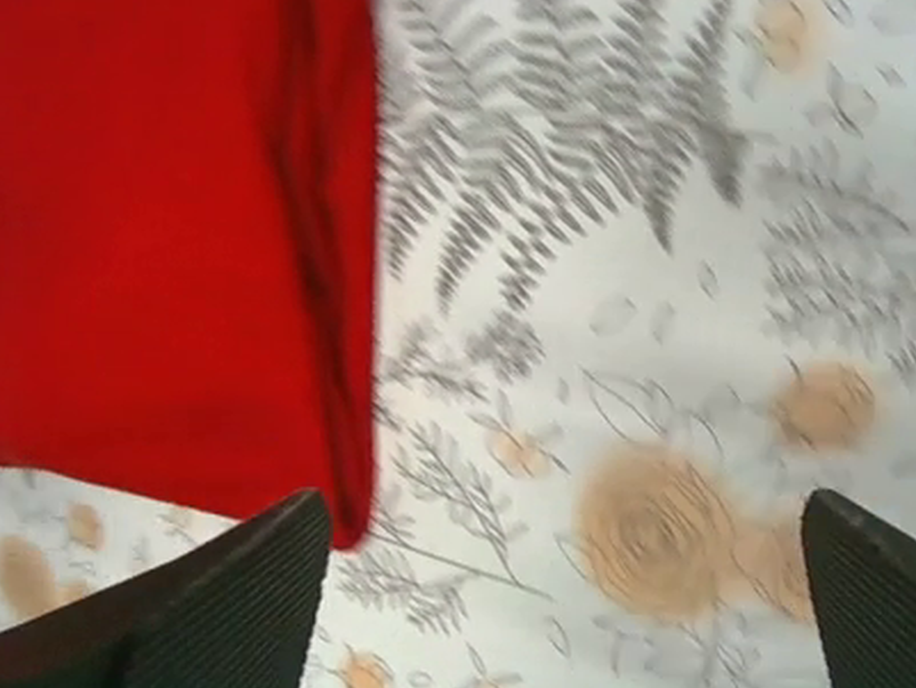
Relative to the end effector, the red cloth seen at (110, 33) falls on the left.
Along the gripper's pointing direction, the red cloth seen at (110, 33) lies ahead of the fingertips by 166 mm.
